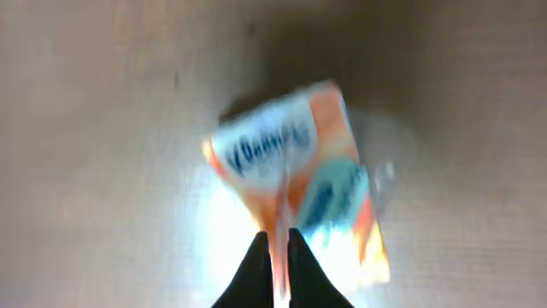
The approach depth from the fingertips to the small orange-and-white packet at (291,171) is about 1.6 cm.
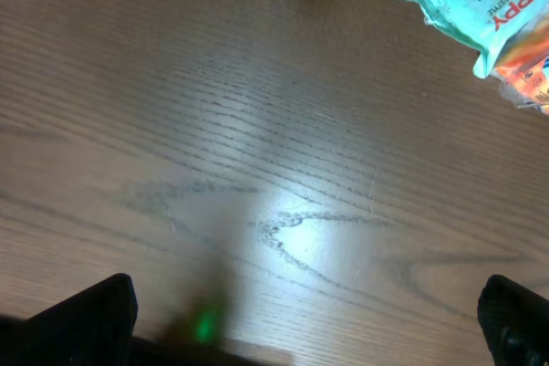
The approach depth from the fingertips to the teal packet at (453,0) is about 12.5 cm.
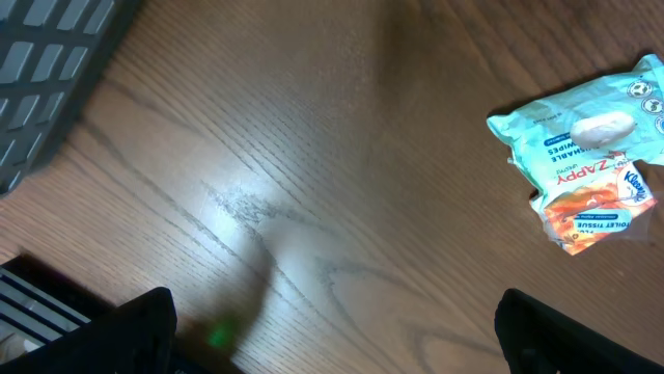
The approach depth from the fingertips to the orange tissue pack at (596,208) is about 15.5 cm.
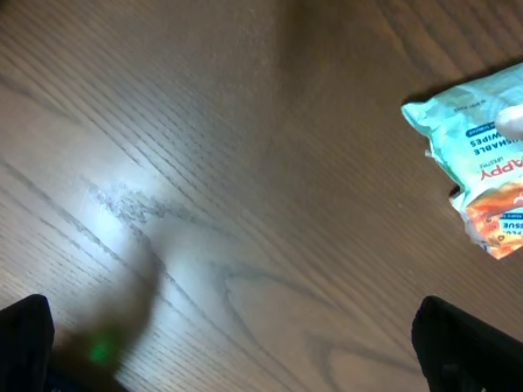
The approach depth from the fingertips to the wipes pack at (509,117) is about 16.7 cm.
